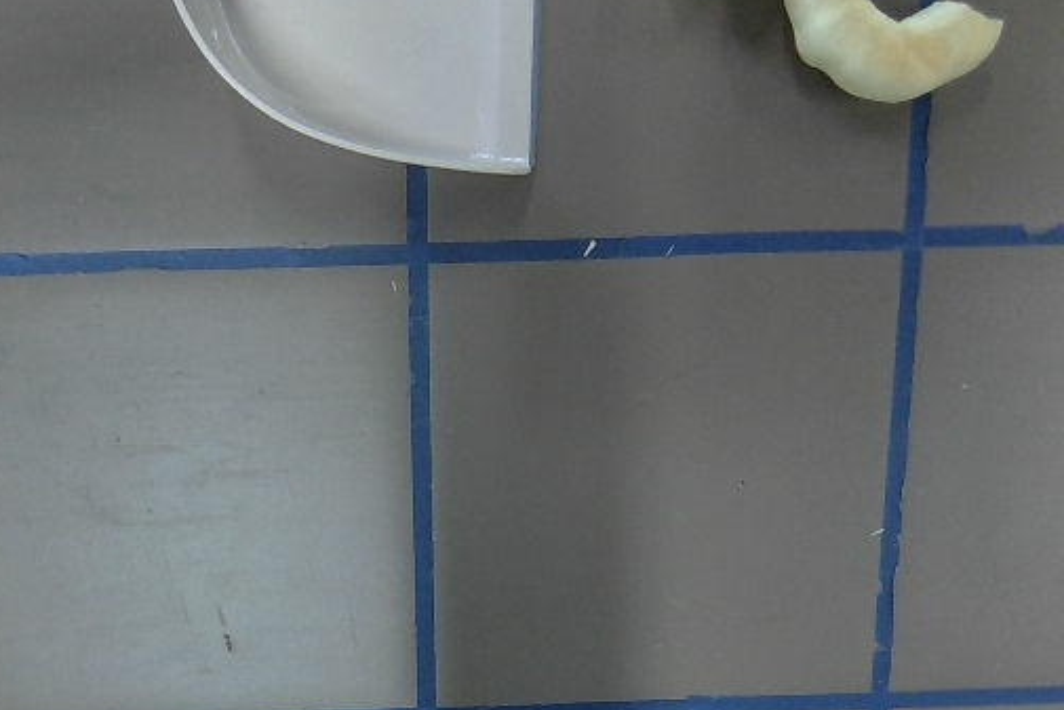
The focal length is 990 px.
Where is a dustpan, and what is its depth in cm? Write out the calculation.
Location: (401, 74)
Edges: (230, 82), (534, 82)
Span in the image = 534 - 230 = 304 px
True span: about 13.9 cm
Distance from the camera = focal length * true span / span in the image = 990 * 13.9 / 304 = 45.3 cm
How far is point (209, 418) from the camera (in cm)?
48.6
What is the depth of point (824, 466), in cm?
49.5
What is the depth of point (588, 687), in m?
0.52
